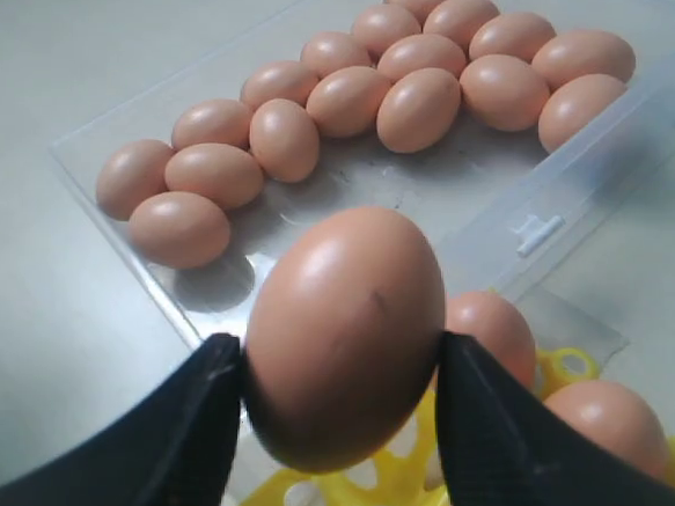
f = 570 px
Question: Where along the depth axis is the spot at (151, 236), counting from the camera, in centimeters? Reply in plain English.
Answer: The spot at (151, 236) sits 30.6 cm from the camera.

Question: Where along the depth axis is the spot at (636, 495), counting from the camera, in centimeters? Reply in plain English.
Answer: The spot at (636, 495) sits 6.7 cm from the camera.

Question: Where along the depth axis is the spot at (493, 277), counting from the camera, in centimeters? Reply in plain English.
Answer: The spot at (493, 277) sits 27.4 cm from the camera.

Question: Where along the depth axis is the spot at (360, 250), counting from the camera, in centimeters? Reply in plain English.
Answer: The spot at (360, 250) sits 10.5 cm from the camera.

Question: Where along the depth axis is the spot at (281, 4), counting from the camera, in centimeters? Reply in plain English.
Answer: The spot at (281, 4) sits 51.9 cm from the camera.

Question: Where along the depth axis is the spot at (90, 109), counting from the camera, in centimeters? Reply in plain English.
Answer: The spot at (90, 109) sits 46.8 cm from the camera.

